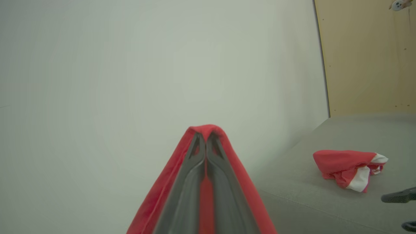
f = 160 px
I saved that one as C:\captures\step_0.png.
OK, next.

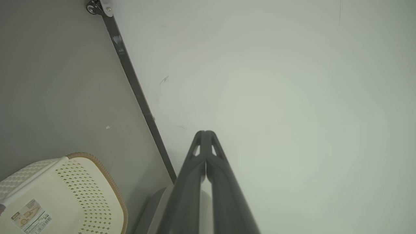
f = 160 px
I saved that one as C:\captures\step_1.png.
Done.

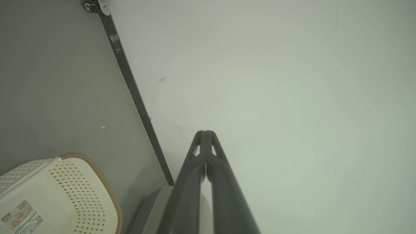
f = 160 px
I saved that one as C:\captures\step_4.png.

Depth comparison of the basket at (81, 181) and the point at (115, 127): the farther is the point at (115, 127).
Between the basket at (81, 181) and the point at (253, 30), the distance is 73.9 centimetres.
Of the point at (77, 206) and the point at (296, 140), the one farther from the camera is the point at (296, 140).
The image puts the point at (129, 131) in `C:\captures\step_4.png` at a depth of 77.9 centimetres.
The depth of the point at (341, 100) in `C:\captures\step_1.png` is 63.1 centimetres.
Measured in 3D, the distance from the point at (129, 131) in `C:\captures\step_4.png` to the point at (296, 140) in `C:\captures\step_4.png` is 82.5 centimetres.
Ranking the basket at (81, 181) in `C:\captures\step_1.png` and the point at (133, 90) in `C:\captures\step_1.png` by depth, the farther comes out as the point at (133, 90) in `C:\captures\step_1.png`.
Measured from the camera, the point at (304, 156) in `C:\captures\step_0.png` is 68.5 centimetres away.
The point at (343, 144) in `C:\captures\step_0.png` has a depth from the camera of 68.6 centimetres.
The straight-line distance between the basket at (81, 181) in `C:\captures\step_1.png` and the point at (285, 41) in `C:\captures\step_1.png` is 81.0 centimetres.
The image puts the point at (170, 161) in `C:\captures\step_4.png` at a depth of 104.1 centimetres.
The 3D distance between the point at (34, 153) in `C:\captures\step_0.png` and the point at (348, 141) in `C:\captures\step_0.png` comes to 112.4 centimetres.
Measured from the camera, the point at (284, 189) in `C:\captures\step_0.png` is 55.8 centimetres away.
